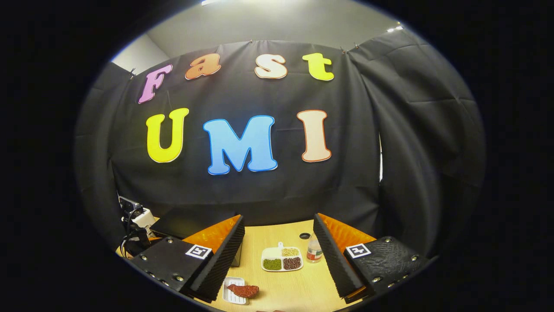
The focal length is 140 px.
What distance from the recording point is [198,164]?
0.591 m

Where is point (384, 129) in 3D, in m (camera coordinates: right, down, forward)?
(0.573, -0.178, 0.570)

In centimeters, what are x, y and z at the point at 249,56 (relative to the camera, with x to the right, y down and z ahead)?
(-16.5, -69.0, 59.1)

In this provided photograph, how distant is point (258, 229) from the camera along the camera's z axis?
2.049 ft

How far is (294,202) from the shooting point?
26.21 inches

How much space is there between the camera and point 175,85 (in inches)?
20.81

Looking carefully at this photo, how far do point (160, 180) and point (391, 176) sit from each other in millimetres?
1248

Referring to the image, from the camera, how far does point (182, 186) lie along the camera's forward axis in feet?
1.905

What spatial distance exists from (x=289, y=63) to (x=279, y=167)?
68.7 centimetres

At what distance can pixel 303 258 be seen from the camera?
39.0 cm

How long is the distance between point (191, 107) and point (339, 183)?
35.85 inches

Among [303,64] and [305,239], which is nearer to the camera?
[305,239]

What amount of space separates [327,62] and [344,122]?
50.2 centimetres

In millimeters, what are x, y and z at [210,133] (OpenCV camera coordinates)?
(-318, -135, 593)

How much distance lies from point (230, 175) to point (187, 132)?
32.8 cm

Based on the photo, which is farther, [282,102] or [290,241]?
[282,102]

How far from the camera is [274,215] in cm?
65.7

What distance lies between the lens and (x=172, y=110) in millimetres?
543

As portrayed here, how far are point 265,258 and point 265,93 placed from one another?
2.731 ft

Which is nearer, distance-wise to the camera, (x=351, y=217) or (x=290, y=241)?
(x=290, y=241)

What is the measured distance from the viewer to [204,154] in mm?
594
